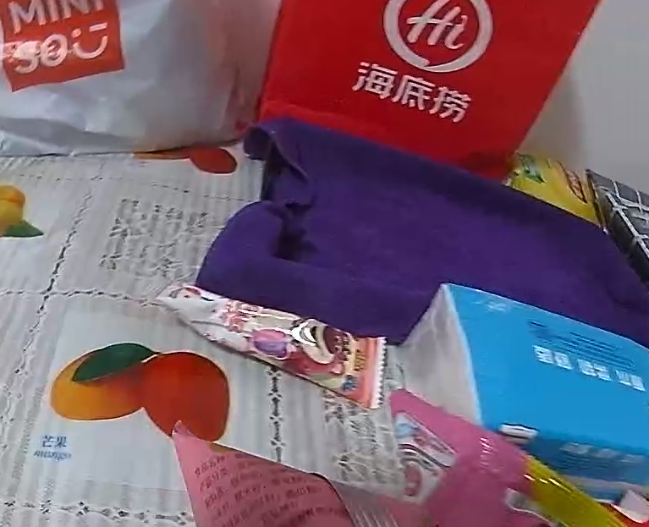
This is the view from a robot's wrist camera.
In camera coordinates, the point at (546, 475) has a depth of 165 mm.
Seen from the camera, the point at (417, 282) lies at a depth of 340 mm.
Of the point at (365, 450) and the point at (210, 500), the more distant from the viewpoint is the point at (365, 450).
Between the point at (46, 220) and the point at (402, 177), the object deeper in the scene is the point at (402, 177).
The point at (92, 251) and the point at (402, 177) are 261 mm apart.
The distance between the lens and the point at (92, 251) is 284 mm.
